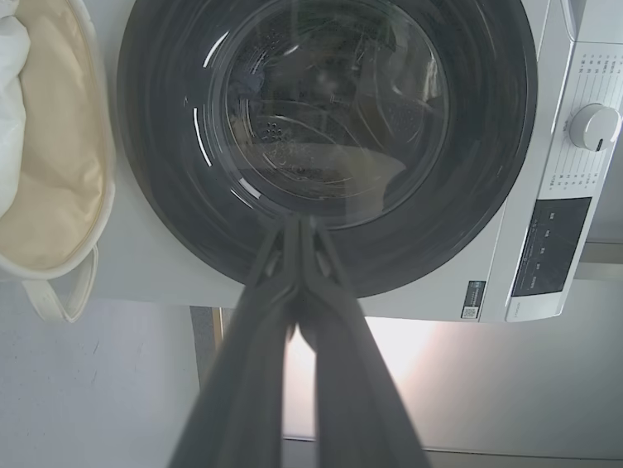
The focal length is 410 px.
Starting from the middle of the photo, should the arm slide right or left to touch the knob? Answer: right
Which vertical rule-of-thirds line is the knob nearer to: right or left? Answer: right
